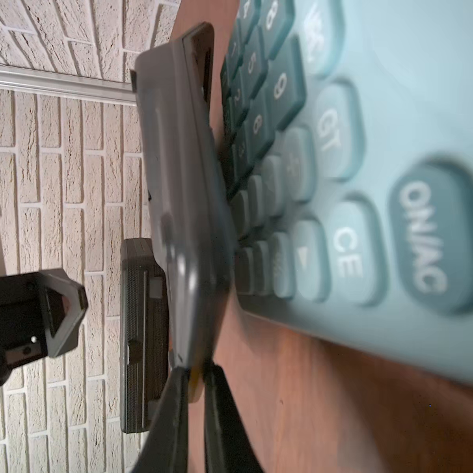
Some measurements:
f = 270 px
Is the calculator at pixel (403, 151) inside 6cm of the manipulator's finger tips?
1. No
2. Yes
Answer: 1
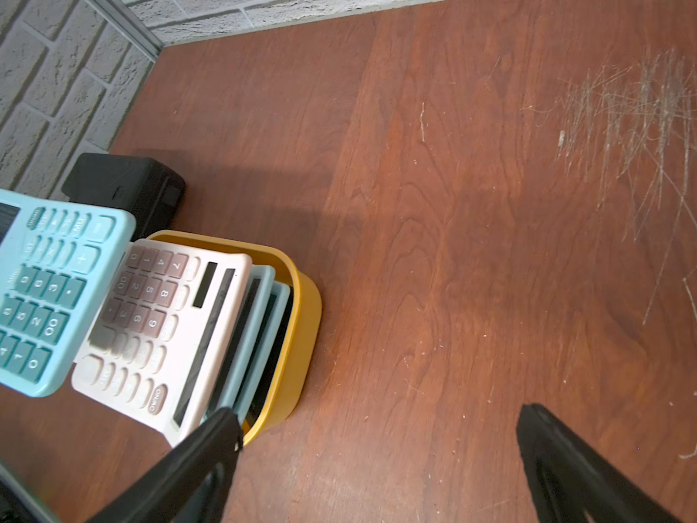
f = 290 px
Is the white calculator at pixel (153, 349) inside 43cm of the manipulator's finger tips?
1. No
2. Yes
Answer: 2
